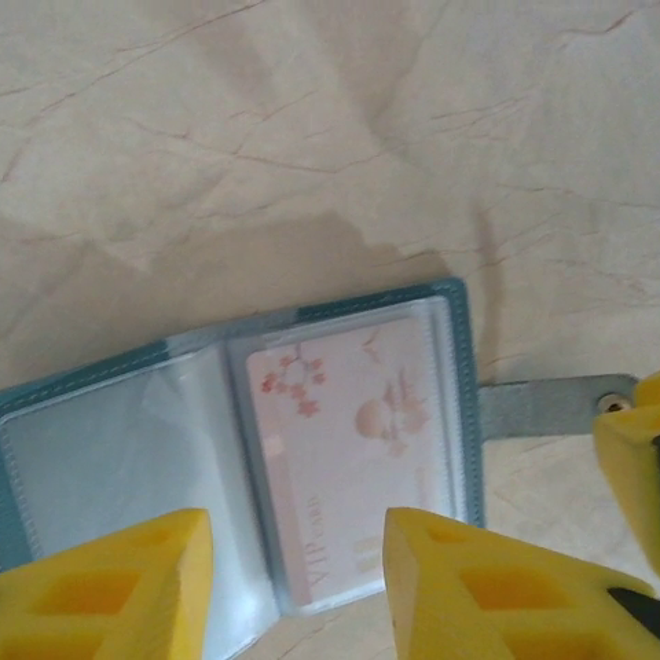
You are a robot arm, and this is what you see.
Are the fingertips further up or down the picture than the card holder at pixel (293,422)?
down
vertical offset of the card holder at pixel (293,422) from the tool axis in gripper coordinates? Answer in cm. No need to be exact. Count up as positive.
-2
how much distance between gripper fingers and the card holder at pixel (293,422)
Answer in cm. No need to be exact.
7
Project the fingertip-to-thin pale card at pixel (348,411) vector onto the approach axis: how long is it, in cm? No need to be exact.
7
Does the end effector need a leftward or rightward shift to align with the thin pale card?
right
